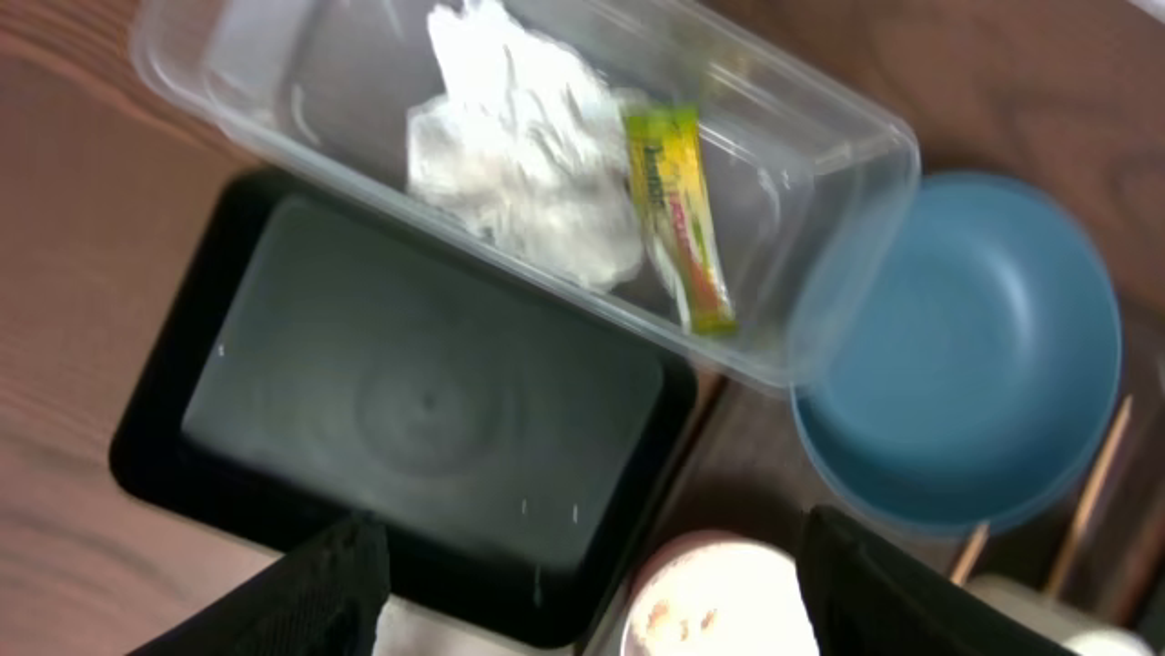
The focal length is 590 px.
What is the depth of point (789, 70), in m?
0.261
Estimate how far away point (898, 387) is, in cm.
37.9
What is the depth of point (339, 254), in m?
0.341
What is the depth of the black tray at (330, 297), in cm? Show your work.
Physical span ≈ 28.8 cm
Edge pixels: (170, 317), (643, 521)
Apparent span = √((643 − 170)² + (521 − 317)²) = 515 px
Distance = focal length × physical span / apparent span = 590 × 28.8 / 515 = 33.0 cm
